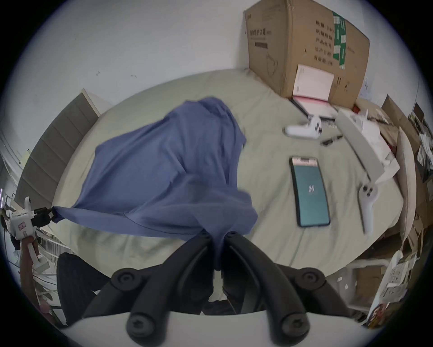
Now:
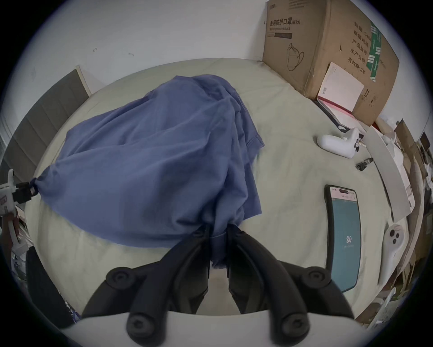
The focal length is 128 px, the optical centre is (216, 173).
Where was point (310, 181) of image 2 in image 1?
[277, 156]
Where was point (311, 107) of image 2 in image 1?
[285, 106]
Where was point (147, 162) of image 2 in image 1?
[183, 157]
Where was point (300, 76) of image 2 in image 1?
[277, 80]
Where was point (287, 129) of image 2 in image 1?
[262, 127]
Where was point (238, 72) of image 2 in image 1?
[228, 86]
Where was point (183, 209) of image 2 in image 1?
[207, 174]
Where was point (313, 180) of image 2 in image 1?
[279, 155]
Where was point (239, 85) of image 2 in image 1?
[230, 99]
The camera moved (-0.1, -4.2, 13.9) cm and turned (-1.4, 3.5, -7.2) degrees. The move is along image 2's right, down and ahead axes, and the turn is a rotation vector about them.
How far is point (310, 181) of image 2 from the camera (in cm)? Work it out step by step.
Match in image 1: (277, 156)
Lens distortion: too large to triangulate
Depth by eye: about 15.0 cm
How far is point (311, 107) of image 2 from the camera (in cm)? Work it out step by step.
Match in image 1: (285, 106)
Lens distortion: too large to triangulate
Depth by eye: about 26.5 cm
